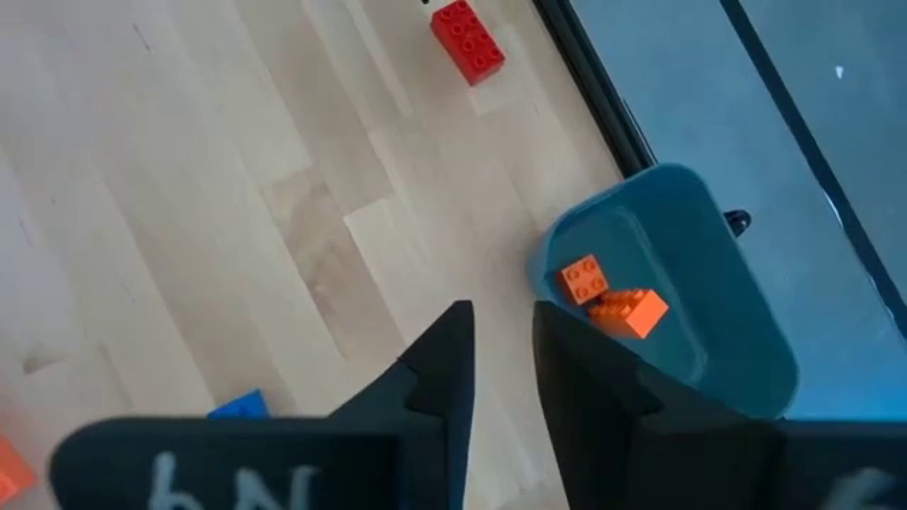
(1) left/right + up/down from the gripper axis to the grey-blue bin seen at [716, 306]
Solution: right: 0.21 meters / down: 0.12 meters
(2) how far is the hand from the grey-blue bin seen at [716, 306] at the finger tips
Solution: about 0.35 meters
